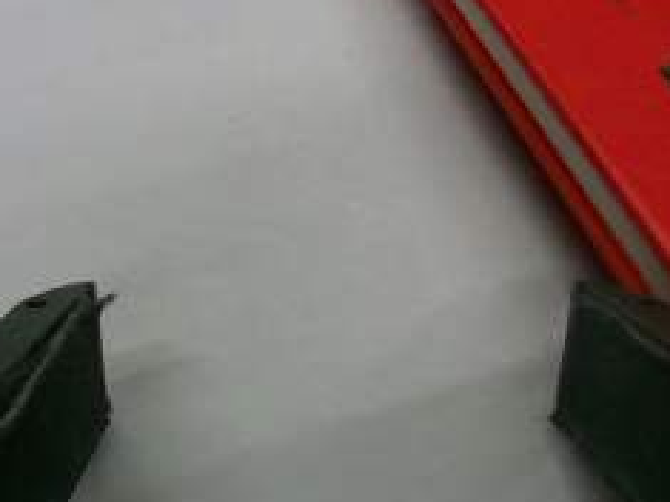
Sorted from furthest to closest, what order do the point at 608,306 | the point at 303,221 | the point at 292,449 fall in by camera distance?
the point at 303,221 > the point at 292,449 > the point at 608,306

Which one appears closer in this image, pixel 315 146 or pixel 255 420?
pixel 255 420

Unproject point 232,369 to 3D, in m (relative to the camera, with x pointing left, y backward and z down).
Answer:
(0.018, -0.109, 0.021)

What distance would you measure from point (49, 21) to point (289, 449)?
11.6 cm

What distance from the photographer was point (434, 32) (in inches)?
5.99

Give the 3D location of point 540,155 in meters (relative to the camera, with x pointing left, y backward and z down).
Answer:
(-0.038, -0.119, -0.018)

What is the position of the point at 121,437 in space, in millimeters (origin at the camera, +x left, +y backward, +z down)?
(36, -102, 32)

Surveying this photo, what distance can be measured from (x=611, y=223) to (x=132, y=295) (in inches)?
3.35

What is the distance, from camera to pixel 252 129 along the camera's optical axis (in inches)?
5.30

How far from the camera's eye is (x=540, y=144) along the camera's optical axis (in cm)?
11.8

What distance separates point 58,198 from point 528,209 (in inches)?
3.79

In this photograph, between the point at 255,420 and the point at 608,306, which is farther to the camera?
the point at 255,420

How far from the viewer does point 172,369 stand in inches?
4.25

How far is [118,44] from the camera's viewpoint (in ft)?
0.472

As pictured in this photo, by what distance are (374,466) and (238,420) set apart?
0.024 metres

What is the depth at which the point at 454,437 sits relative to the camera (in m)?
0.107

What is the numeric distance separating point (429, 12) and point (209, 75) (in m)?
0.056

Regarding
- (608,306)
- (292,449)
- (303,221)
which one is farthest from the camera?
(303,221)

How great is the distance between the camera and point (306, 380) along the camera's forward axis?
10.9 cm

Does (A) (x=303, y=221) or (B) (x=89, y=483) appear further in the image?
(A) (x=303, y=221)

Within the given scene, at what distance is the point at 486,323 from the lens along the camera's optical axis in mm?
117

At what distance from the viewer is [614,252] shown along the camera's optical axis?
4.20 inches
